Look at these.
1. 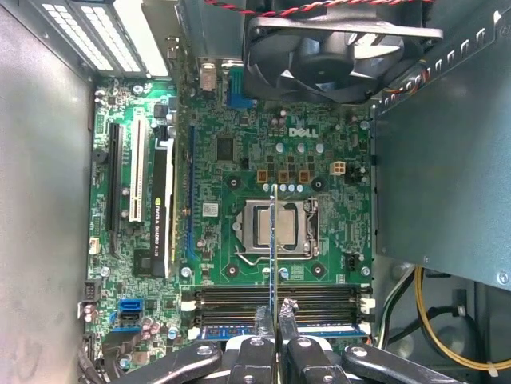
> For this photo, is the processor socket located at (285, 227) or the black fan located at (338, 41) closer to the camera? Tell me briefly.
The black fan, by the look of it.
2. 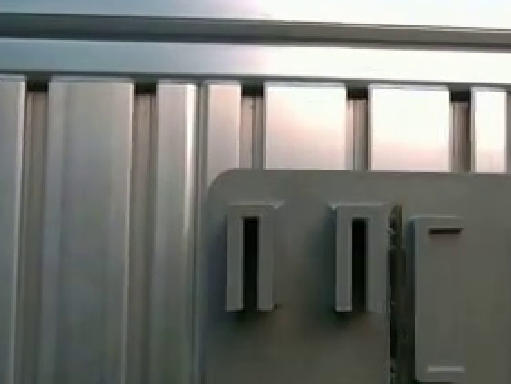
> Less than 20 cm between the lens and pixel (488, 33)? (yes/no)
No.
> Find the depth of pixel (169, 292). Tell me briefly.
It's about 26.6 cm away.
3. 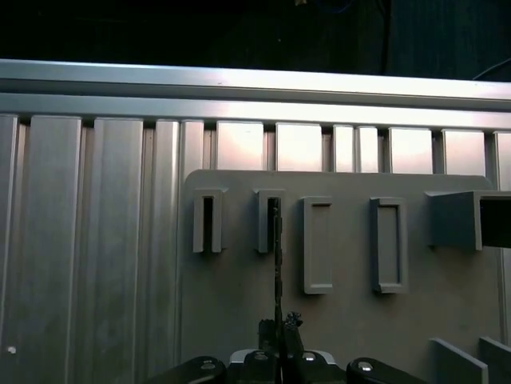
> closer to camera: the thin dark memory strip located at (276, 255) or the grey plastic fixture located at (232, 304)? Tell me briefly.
Closer: the thin dark memory strip
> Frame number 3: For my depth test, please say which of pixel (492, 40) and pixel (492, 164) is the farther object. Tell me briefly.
pixel (492, 40)
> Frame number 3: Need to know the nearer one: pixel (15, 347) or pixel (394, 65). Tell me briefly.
Pixel (15, 347) is nearer the lens.
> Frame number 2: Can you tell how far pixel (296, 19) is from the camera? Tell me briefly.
Maybe 27.3 cm.
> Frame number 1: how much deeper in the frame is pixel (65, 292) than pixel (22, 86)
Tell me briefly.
About 4.9 cm.
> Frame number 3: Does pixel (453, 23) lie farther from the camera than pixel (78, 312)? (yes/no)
Yes.
